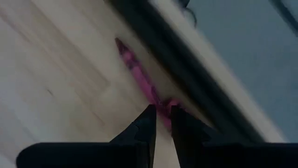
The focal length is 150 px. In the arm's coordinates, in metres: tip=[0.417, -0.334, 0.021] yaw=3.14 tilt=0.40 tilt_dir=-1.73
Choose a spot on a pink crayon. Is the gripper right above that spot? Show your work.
Pink crayon: at (139, 76)
Where the gripper would land: (162, 108)
Offset right in the image ≈ -0.018 m
Offset up in the image ≈ 0.026 m
Image right, in the arm's axes = (cos(yaw), sin(yaw)) = (cos(3.14), sin(3.14)) = (-1.000, 0.002)
Image up, in the arm's axes = (-sin(yaw), cos(yaw)) = (-0.002, -1.000)
Move = offset right × image right + offset up × image up = -0.018 × (-1.000, 0.002) + 0.026 × (-0.002, -1.000) = (0.018, -0.026) m
New position = tip + move = (0.417, -0.334) + (0.018, -0.026) = (0.435, -0.360) m
Distance to move = √(0.018² + (-0.026)²) = 0.032 m
Lined up (within 0.02 m)? 0.032 ≥ 0.02, so no
